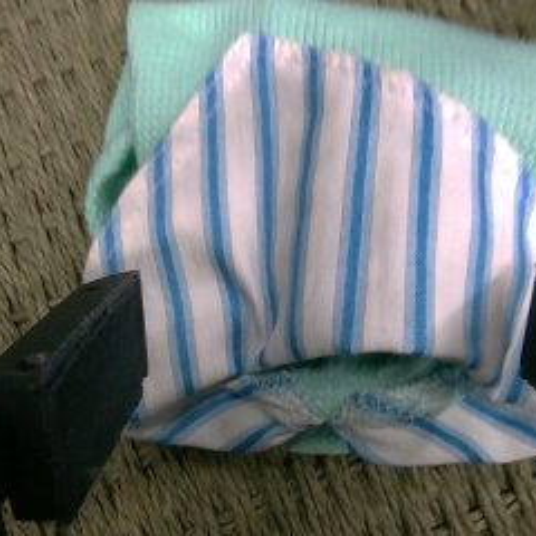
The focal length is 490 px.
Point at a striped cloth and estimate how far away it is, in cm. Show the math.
Location: (336, 224)
Opposite edges: (325, 426), (359, 59)
Size in the image = sqrt((359 - 325)**2 + (426 - 59)**2) = 369 px
Actual size ~ 8.6 cm
Distance = focal length * actual size / size in the image = 490 * 8.6 / 369 = 11.4 cm
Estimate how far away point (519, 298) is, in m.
0.106
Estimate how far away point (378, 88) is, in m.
0.109
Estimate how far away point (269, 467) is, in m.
0.137
